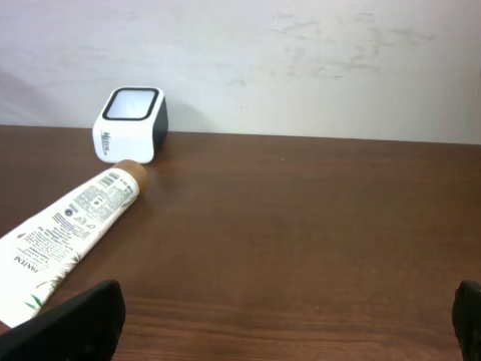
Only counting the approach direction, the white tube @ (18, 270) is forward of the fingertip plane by 14.2 centimeters.
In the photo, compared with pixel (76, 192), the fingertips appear lower.
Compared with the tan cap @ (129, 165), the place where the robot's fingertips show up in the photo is lower.
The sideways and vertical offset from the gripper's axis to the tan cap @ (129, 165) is 19.3 centimeters left and 8.1 centimeters down.
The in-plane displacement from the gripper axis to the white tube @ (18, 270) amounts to 22.5 centimeters left and 11.2 centimeters down.
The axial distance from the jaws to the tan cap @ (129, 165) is 29.9 centimeters.
